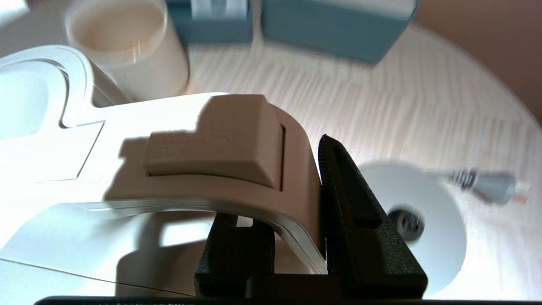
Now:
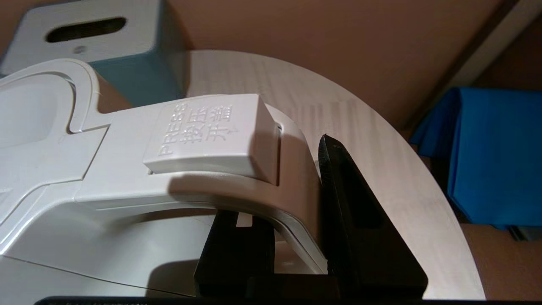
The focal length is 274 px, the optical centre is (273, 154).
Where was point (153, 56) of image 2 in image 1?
[406, 18]
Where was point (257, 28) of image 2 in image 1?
[462, 16]
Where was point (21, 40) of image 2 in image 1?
out of view
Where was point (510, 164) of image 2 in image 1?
out of view
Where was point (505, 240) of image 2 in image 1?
out of view
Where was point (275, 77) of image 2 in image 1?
[464, 73]
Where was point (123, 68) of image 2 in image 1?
[371, 18]
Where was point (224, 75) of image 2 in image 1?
[416, 52]
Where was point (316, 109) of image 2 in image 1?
[498, 120]
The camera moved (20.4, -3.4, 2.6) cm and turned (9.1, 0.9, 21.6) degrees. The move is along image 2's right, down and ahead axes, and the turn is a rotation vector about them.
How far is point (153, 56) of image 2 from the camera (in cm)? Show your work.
In image 1: (406, 18)
Lens distortion: small
Without the rotation = (406, 18) rotated by (-9.1, -0.9, -21.6) degrees = (345, 34)
Disparity in x = 345 − 153 = 192 px
Pixels from centre = 345 − 273 = 72 px
Depth = (focal length × move right − pixels from centre × move ahead) / disparity = (274 × 20.4 − 72 × 2.6) / 192 = (5589.6 − 187.2) / 192 = 5402.4 / 192 = 28.1 cm
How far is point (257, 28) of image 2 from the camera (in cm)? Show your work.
In image 1: (462, 16)
Lens distortion: small
Without the rotation = (462, 16) rotated by (-9.1, -0.9, -21.6) degrees = (391, 15)
Disparity in x = 391 − 257 = 134 px
Pixels from centre = 391 − 273 = 118 px
Depth = (focal length × move right − pixels from centre × move ahead) / disparity = (274 × 20.4 − 118 × 2.6) / 134 = (5589.6 − 306.8) / 134 = 5282.8 / 134 = 39.4 cm
